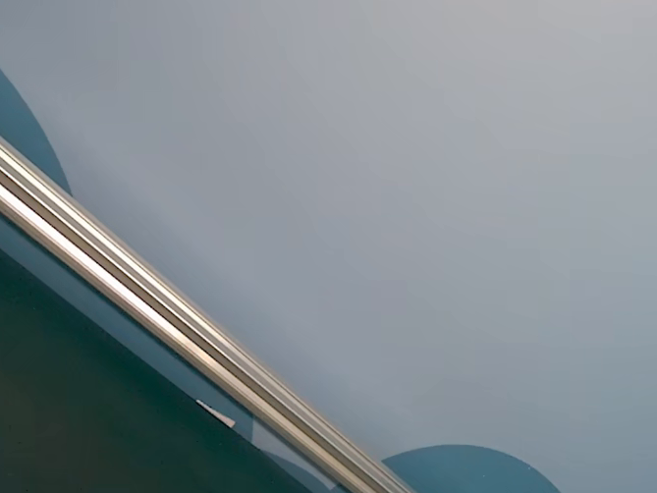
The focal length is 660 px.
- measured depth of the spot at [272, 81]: 0.469 m.
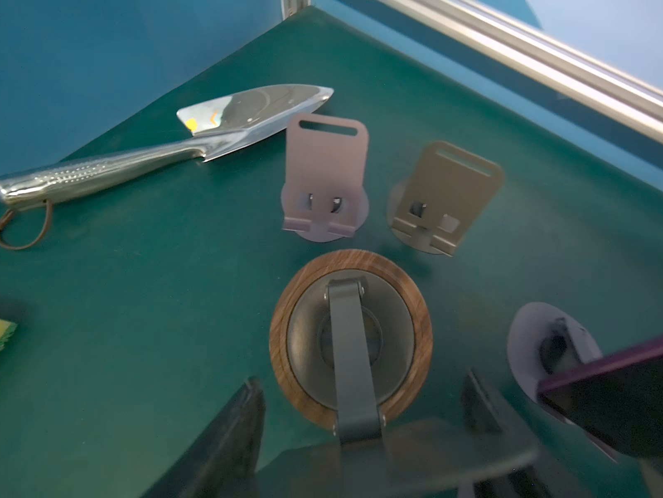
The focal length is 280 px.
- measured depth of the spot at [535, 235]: 0.270 m.
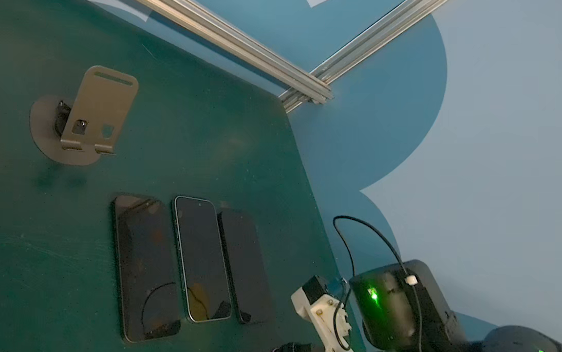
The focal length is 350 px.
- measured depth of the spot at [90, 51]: 0.413 m.
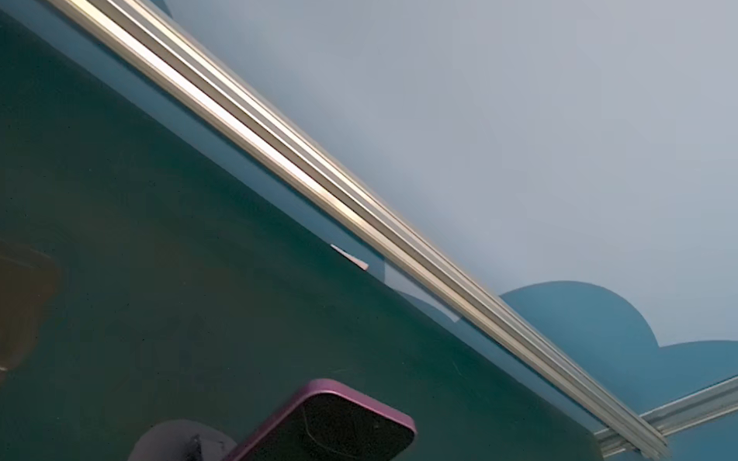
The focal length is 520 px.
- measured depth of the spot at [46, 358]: 0.335 m.
